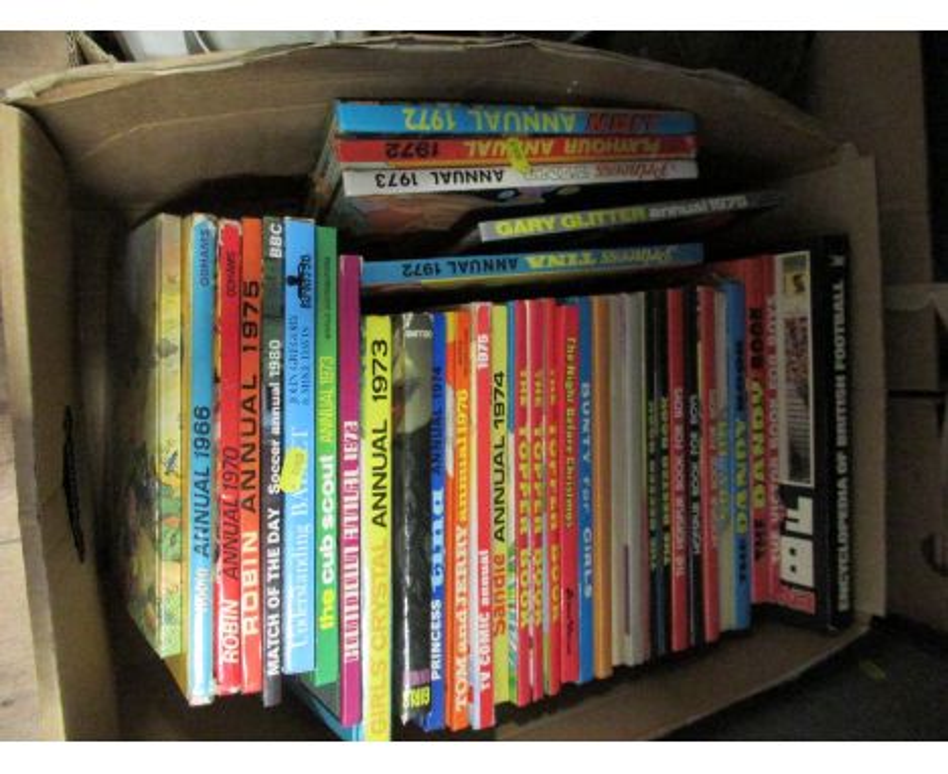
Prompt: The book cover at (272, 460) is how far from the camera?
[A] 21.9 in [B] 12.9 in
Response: [A]

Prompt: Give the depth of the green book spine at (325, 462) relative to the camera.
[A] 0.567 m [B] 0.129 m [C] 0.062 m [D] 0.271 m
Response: [A]

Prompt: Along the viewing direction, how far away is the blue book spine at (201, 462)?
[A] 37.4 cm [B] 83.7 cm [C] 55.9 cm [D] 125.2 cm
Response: [C]

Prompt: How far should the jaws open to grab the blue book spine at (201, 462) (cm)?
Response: 1.4 cm

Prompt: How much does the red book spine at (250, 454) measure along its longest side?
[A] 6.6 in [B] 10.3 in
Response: [B]

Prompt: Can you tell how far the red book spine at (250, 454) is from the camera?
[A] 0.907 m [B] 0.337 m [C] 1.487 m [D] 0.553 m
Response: [D]

